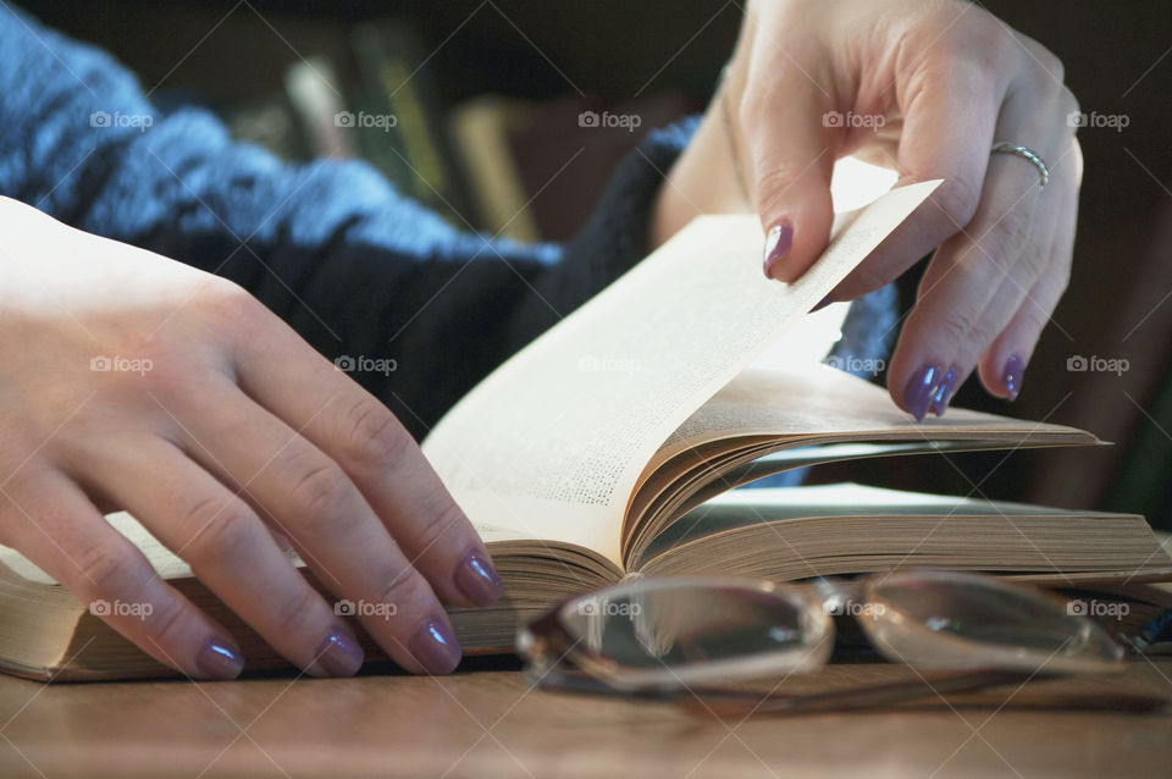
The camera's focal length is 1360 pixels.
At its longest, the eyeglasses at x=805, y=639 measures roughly 130mm.
